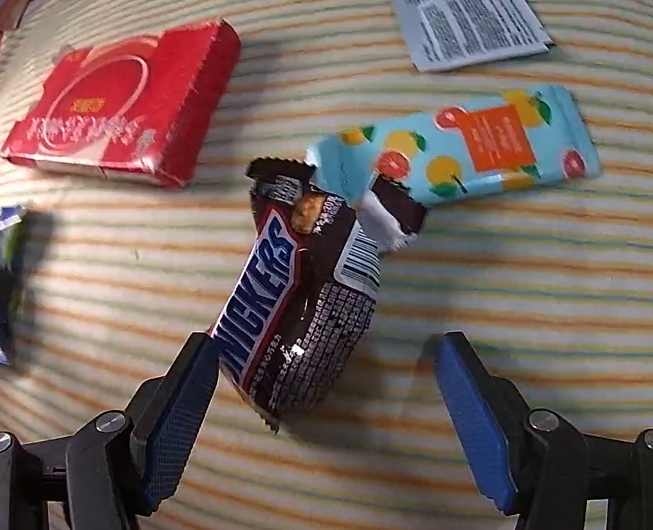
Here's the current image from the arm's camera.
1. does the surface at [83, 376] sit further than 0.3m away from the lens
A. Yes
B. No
B
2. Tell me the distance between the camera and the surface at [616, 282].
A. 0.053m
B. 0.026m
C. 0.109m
C
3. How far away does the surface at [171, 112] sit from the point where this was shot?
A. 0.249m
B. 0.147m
B
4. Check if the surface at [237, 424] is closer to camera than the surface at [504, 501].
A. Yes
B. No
B
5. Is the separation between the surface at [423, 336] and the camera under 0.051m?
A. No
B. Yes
A
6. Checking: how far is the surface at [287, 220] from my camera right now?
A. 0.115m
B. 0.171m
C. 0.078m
A
